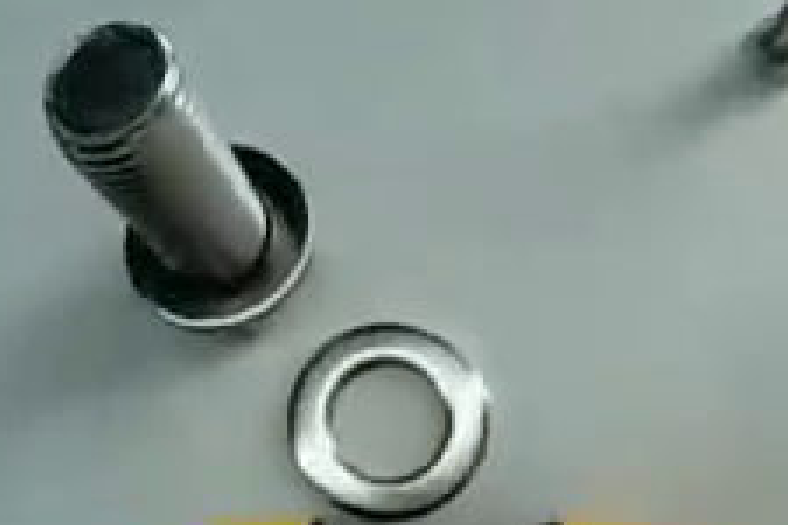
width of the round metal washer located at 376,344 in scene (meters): 0.035
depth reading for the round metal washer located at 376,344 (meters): 0.136
